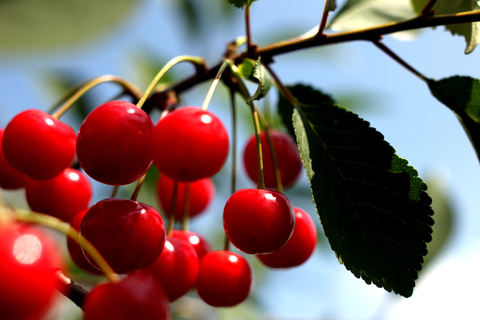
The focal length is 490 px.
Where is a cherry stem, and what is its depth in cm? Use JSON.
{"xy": [255, 125], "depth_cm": 14.1}
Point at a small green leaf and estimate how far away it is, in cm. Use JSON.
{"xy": [365, 196], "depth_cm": 13.1}
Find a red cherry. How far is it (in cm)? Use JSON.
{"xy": [124, 233], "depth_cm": 11.4}
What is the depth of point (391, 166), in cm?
12.9
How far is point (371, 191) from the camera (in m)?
0.131
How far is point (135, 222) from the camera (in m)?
0.115
